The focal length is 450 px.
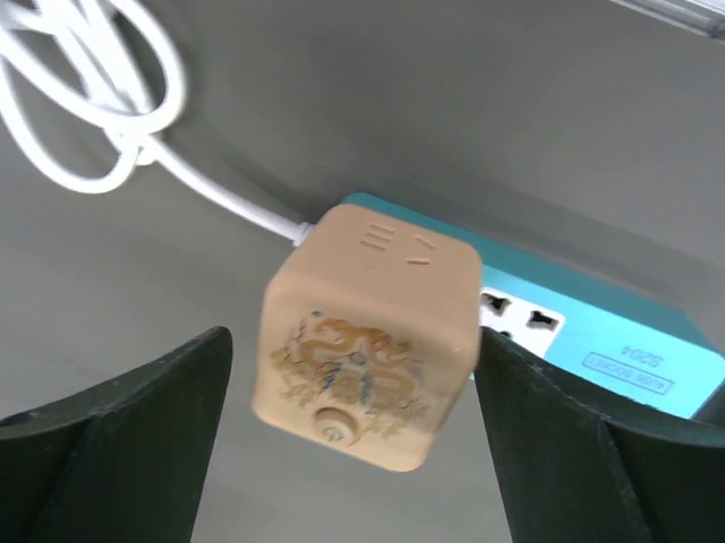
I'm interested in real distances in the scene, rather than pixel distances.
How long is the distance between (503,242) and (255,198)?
113mm

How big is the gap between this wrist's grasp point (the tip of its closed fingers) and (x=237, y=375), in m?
0.12

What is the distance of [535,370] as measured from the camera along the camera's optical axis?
0.10 metres

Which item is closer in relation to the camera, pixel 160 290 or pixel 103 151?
pixel 103 151

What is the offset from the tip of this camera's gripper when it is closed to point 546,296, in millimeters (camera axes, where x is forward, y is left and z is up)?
(16, -73, 12)

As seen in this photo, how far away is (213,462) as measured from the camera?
282mm

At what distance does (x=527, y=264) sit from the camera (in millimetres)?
180

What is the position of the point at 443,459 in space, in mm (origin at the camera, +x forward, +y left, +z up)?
(242, -44, -101)

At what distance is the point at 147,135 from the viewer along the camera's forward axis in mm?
183

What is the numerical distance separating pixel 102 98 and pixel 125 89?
10 mm

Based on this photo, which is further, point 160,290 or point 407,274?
point 160,290

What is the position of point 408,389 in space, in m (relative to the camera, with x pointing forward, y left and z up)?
(0.117, -0.012, -0.030)

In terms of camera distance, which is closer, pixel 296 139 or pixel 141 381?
pixel 141 381

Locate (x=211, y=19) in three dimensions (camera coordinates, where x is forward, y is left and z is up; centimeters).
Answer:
(17.8, 6.1, 10.4)

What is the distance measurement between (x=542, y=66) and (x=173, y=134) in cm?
15.7

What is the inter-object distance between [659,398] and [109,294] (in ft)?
0.89

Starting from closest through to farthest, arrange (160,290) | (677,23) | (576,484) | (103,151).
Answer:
(576,484)
(677,23)
(103,151)
(160,290)

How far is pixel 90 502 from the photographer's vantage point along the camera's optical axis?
0.07 m

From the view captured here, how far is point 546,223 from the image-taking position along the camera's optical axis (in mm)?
182

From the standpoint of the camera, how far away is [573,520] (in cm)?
8.0

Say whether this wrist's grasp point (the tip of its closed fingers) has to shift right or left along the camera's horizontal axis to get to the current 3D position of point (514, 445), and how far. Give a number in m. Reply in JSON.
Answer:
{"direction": "right", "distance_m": 0.041}

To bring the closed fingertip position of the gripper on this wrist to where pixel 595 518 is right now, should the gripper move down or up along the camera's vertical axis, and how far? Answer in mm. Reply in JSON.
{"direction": "down", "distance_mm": 21}

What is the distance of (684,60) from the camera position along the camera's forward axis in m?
0.15

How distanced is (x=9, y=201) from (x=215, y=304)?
0.411ft

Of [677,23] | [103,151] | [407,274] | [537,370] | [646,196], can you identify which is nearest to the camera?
[537,370]

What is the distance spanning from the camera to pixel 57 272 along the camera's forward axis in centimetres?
24.8

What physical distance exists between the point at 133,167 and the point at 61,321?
12.4 cm
